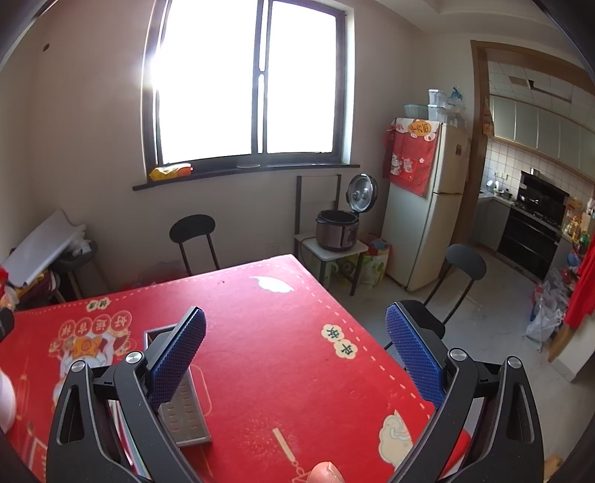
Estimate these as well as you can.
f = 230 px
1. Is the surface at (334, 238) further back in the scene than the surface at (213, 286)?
yep
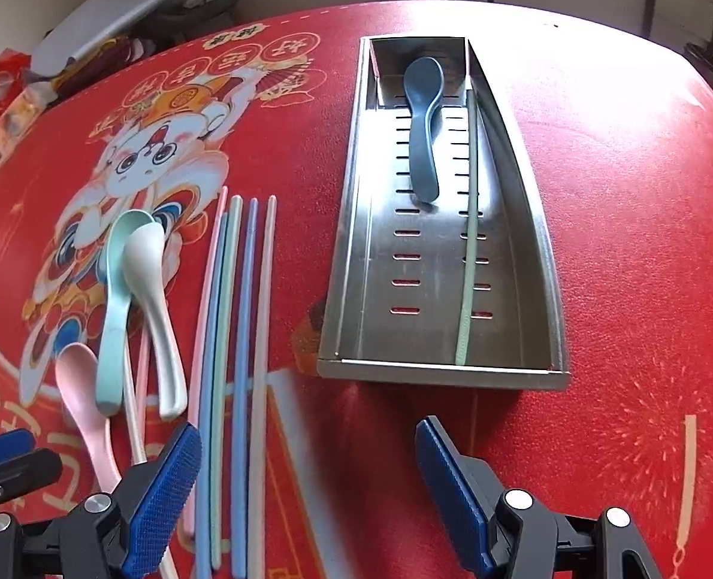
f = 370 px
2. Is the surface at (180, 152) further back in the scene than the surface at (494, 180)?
yep
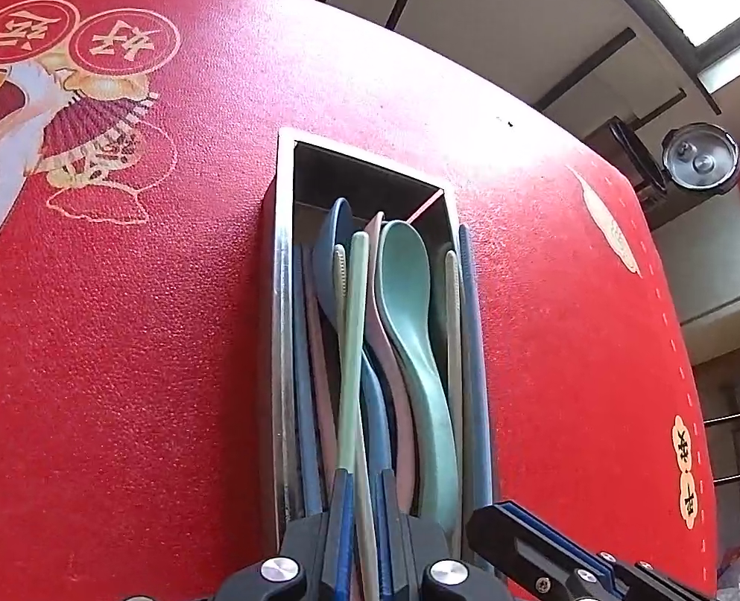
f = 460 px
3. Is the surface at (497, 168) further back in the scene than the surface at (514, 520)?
yep
